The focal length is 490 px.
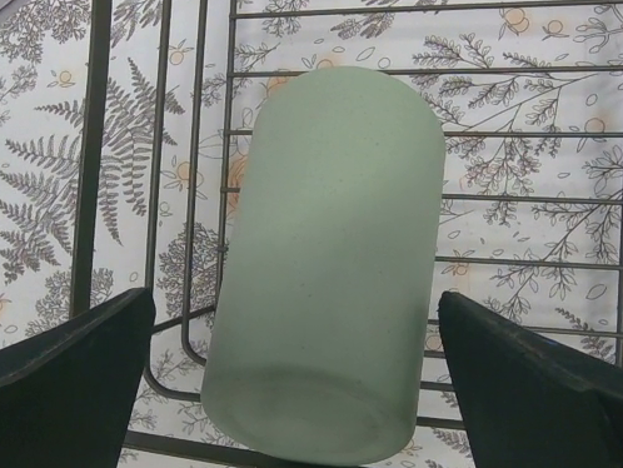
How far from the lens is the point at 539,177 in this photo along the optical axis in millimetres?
251

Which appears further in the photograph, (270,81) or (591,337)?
(270,81)

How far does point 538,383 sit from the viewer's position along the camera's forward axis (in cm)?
8.9

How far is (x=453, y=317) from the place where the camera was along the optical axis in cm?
13.7

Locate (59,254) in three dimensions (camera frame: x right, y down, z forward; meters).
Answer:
(-0.154, 0.013, 0.295)

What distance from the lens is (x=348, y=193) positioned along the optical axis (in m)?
0.15

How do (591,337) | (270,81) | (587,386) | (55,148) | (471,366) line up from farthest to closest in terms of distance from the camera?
(55,148)
(270,81)
(591,337)
(471,366)
(587,386)

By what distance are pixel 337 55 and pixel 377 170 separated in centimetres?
13.4

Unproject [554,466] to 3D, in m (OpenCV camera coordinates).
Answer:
(0.041, 0.039, 0.083)

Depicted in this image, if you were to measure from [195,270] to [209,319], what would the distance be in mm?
29

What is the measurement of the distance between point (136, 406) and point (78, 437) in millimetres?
202

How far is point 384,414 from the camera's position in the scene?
0.13 metres

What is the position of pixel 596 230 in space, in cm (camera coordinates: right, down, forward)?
(14.1, -0.2, 24.6)

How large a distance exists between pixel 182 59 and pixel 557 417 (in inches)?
10.56

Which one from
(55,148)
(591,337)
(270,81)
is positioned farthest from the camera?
(55,148)

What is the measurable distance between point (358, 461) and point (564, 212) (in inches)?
6.77

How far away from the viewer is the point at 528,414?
9.2 centimetres

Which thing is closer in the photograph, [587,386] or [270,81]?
[587,386]

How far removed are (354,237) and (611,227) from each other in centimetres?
16.8

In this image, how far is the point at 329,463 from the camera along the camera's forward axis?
0.492ft

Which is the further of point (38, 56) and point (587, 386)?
point (38, 56)

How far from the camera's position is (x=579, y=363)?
9.0 centimetres

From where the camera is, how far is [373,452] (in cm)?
14.1
